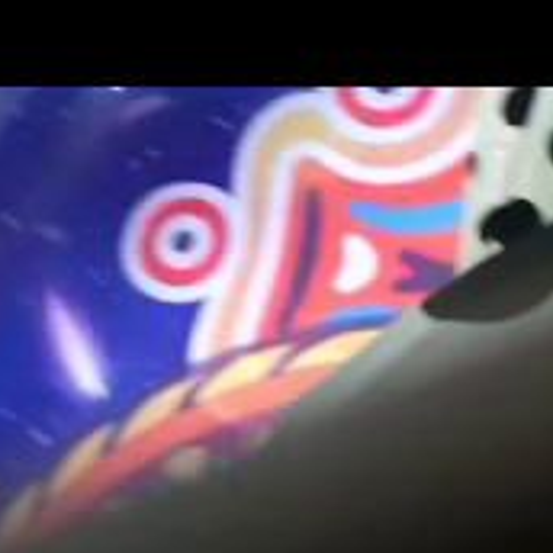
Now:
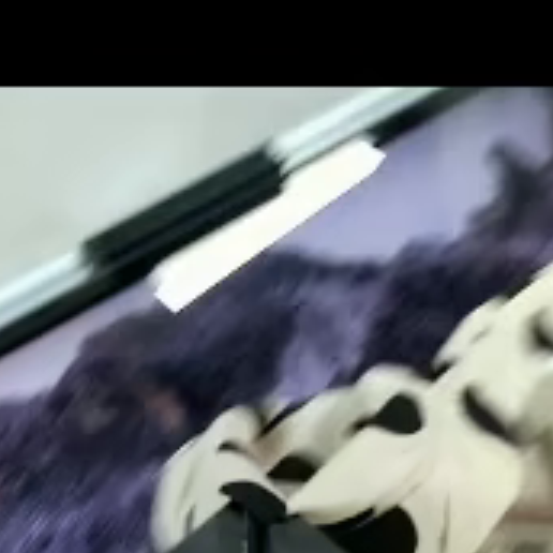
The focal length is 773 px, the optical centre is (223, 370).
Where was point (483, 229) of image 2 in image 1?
out of view
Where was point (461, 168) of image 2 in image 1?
out of view
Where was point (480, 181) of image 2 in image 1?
out of view
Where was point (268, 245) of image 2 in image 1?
out of view
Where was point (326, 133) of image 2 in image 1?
out of view
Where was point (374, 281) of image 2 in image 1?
out of view
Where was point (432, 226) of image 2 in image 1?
out of view
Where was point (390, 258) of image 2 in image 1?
out of view
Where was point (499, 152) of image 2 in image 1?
out of view
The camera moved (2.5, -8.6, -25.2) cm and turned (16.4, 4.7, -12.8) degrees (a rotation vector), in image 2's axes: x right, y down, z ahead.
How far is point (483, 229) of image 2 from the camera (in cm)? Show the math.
Match in image 1: out of view, so can't triangulate
Depth ≈ 85.8 cm
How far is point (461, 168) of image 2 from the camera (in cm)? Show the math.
Match in image 1: out of view, so can't triangulate
Depth ≈ 92.4 cm
